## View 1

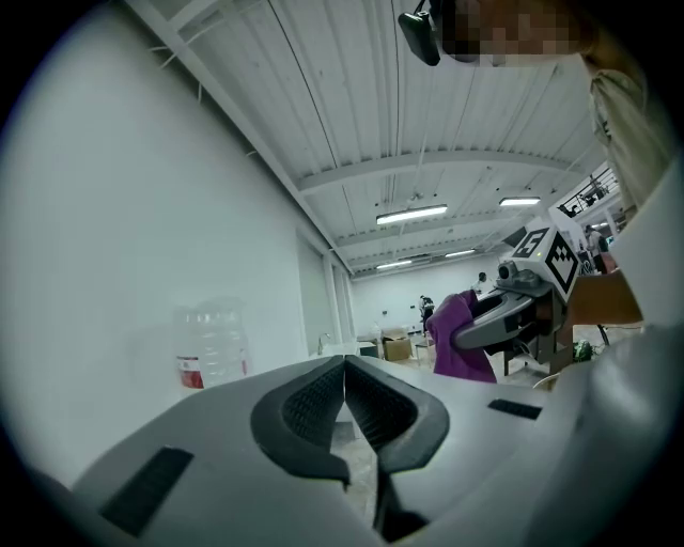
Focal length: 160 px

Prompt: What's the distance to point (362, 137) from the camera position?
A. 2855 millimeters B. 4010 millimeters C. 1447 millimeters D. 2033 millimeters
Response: C

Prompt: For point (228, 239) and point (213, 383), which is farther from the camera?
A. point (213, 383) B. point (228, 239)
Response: B

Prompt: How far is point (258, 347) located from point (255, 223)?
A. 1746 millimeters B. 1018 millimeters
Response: B

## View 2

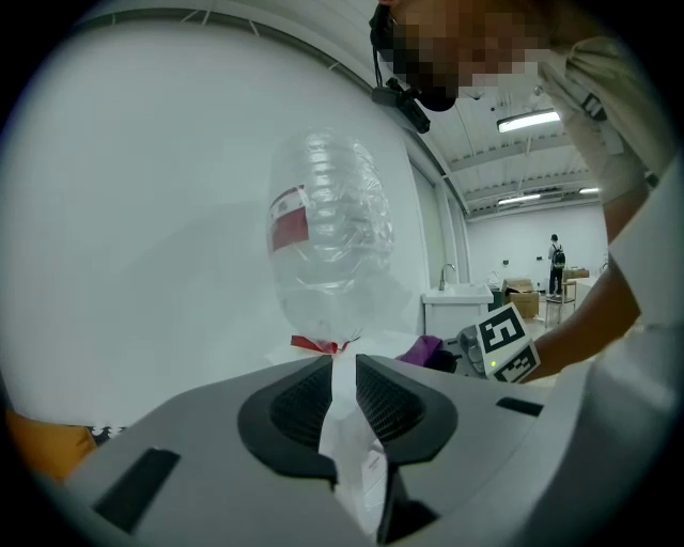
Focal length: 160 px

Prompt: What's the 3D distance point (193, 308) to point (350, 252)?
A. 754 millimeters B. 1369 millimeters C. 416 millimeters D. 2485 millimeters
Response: C

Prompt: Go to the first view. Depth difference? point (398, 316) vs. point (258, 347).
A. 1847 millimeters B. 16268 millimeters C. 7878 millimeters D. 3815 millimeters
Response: D

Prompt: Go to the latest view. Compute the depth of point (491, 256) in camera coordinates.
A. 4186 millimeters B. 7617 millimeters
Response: A

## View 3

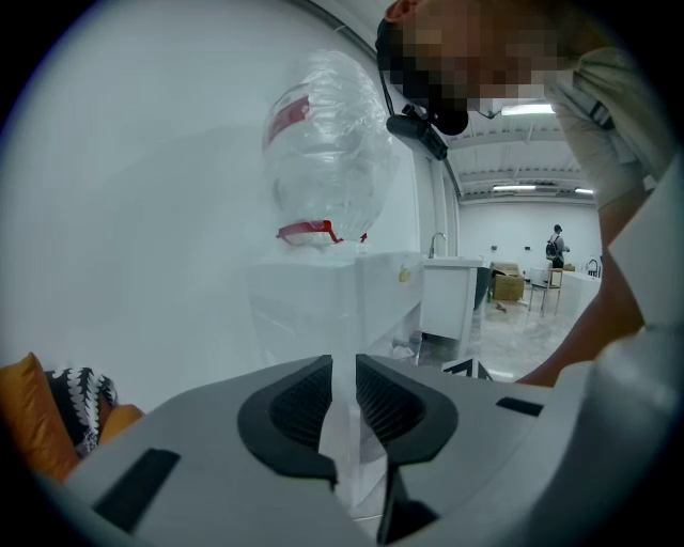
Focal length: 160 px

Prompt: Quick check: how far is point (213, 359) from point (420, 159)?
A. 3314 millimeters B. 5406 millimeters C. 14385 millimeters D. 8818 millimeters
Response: A

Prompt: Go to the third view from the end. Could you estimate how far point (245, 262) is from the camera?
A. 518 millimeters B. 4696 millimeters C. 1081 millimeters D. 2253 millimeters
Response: C

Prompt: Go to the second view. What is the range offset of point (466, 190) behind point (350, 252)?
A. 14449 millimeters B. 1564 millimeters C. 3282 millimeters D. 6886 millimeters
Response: C

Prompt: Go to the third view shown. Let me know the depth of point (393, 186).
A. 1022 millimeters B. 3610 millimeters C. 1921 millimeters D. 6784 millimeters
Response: A

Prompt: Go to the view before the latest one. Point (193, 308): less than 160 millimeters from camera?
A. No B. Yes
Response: A

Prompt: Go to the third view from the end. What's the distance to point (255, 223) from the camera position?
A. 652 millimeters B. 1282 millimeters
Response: B

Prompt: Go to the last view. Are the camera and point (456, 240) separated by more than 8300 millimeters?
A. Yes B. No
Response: B

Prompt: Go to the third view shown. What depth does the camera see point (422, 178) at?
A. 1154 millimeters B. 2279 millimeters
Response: B

